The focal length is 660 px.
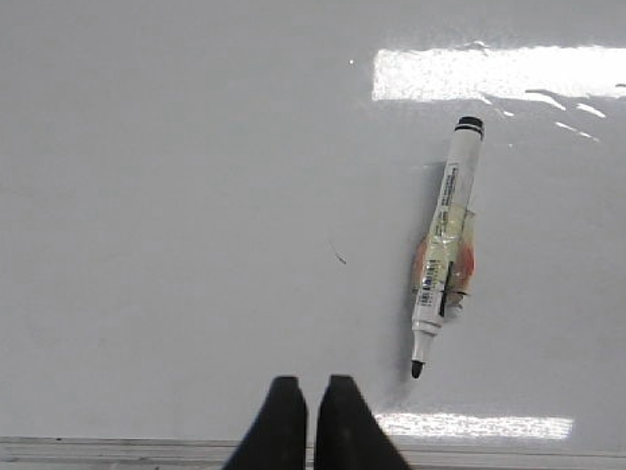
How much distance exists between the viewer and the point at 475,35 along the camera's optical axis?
0.397m

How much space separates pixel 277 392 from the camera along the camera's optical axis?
0.103 meters

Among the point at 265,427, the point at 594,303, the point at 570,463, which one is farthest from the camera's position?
the point at 594,303

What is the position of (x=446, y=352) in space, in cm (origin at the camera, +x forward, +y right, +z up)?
(33.3, 6.7, -5.9)

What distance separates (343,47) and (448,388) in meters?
0.202

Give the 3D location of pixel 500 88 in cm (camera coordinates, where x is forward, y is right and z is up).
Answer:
(38.6, 10.8, 8.5)

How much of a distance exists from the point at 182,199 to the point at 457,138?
0.500 feet

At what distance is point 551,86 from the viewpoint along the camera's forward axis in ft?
1.271

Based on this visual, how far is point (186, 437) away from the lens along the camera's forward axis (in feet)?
1.032

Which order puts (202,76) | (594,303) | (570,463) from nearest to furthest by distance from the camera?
(570,463) → (594,303) → (202,76)

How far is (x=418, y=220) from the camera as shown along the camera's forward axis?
357 millimetres

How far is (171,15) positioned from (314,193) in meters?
0.141

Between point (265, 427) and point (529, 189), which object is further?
point (529, 189)

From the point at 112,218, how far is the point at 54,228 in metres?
0.029

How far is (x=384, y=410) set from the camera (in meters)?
0.323

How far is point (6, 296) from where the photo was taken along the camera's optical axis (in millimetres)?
334

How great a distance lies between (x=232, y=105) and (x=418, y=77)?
0.357ft

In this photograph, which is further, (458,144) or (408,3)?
(408,3)

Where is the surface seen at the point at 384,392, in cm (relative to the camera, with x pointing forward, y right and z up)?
(32.6, 3.5, -7.7)

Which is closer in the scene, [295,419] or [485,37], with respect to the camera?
[295,419]

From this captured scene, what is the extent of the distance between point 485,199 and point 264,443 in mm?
294

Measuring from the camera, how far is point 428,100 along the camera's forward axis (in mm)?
381

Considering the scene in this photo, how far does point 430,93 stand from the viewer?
38.3cm
